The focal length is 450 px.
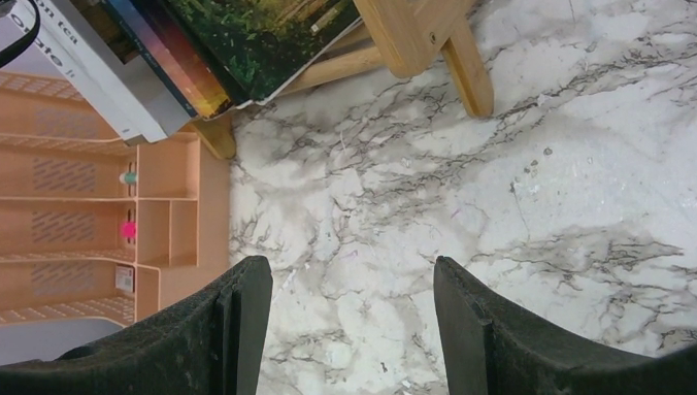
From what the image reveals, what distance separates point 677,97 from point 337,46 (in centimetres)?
23.0

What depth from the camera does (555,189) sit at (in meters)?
0.301

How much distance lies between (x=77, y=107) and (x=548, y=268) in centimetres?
73.6

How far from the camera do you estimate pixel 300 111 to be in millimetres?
487

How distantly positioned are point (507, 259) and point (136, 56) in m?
0.340

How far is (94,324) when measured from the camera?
32.32 inches

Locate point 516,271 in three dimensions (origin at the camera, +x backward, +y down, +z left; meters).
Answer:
(-0.318, 0.054, -0.122)

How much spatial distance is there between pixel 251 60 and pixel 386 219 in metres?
0.175

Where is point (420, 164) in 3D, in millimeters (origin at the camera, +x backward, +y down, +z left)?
(-379, -28, -61)

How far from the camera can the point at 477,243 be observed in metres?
0.339

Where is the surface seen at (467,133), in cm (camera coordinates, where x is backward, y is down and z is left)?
(-35.0, -5.0, -9.4)

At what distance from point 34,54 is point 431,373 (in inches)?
32.07

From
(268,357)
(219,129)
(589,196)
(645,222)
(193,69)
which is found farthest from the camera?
(219,129)

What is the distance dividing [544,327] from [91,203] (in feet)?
2.621

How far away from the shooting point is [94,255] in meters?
0.725

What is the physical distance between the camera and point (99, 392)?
5.6 cm

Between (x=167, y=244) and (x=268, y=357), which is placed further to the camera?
(x=167, y=244)

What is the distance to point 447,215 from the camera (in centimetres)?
35.8

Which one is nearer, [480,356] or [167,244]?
[480,356]

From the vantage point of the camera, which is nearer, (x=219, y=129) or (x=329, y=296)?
(x=329, y=296)

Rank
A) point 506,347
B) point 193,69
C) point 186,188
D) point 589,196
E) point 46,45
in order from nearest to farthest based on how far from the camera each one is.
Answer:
1. point 506,347
2. point 589,196
3. point 193,69
4. point 46,45
5. point 186,188

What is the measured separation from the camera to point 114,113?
1.386 ft

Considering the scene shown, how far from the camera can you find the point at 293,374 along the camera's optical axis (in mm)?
481
